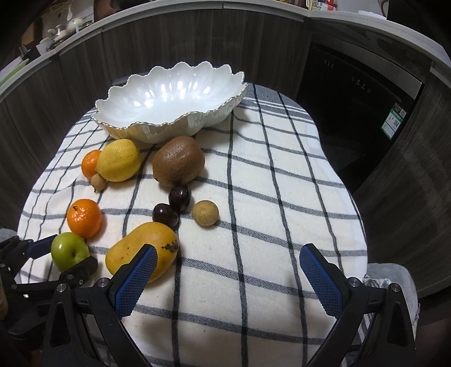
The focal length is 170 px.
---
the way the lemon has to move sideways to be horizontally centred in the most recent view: right.
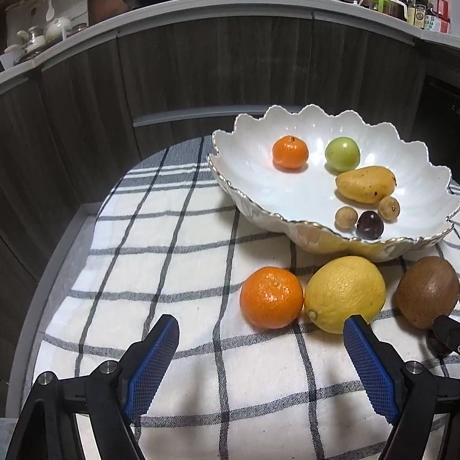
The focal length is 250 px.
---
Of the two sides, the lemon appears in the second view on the right.
